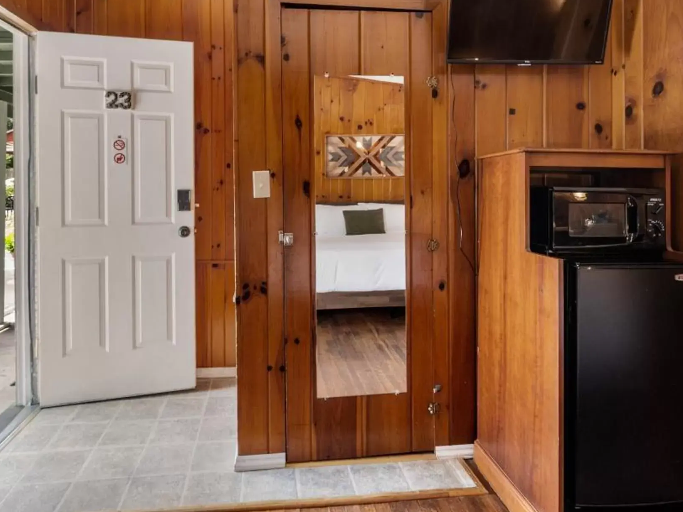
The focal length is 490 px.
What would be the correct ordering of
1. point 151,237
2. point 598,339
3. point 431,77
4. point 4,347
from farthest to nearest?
point 4,347 > point 151,237 > point 431,77 > point 598,339

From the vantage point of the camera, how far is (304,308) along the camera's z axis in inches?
85.6

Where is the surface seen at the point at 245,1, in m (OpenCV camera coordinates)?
(-0.41, -1.08, 1.95)

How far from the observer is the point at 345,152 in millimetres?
2104

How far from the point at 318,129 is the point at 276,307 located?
0.79m

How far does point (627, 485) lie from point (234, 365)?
6.95ft

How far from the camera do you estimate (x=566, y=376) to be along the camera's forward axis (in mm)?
1704

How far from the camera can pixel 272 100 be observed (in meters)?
2.01

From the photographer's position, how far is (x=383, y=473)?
2.20 meters

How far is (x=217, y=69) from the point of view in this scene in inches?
115

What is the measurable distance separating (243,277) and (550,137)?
1.53 meters

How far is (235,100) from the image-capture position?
1.99 m

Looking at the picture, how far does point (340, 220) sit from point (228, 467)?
1.16 metres

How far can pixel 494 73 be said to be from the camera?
7.11 ft

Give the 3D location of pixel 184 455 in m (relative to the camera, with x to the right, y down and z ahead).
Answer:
(-0.71, 0.87, 2.29)

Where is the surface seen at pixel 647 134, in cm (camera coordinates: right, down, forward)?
(127, -52, 207)

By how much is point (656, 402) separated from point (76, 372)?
2644 millimetres

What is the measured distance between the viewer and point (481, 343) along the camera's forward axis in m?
2.23

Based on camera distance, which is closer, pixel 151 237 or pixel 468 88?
pixel 468 88

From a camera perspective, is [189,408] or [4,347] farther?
[4,347]

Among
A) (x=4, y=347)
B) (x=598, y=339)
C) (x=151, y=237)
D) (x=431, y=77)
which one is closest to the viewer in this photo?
(x=598, y=339)

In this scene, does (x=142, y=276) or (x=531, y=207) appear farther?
(x=142, y=276)

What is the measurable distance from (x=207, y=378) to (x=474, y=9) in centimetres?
252
